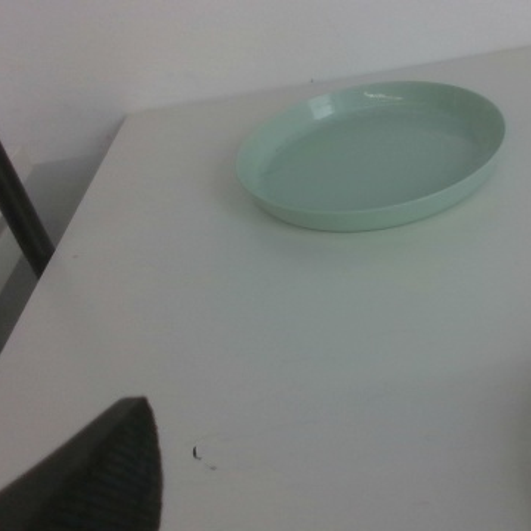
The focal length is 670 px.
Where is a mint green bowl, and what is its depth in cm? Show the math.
Position in the image: (378, 152)
Edge pixels: (238, 176), (501, 138)
Apparent size = √((501 - 238)² + (176 - 138)²) = 266 px
Physical size ≈ 18.6 cm
Depth = focal length × physical size / apparent size = 670 × 18.6 / 266 = 46.8 cm
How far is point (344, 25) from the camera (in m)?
0.60
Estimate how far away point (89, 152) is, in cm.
66.2
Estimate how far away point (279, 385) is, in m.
0.33
